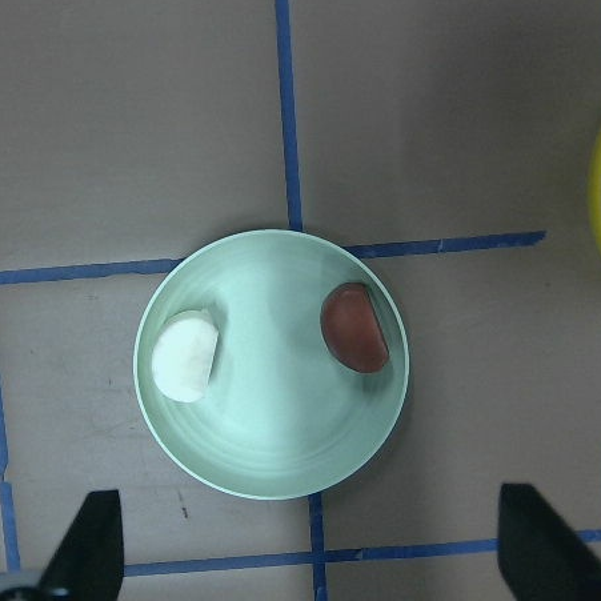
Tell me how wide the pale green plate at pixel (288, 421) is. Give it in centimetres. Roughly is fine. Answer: 20 cm
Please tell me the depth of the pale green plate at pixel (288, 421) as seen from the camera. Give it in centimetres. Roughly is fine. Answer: 48 cm
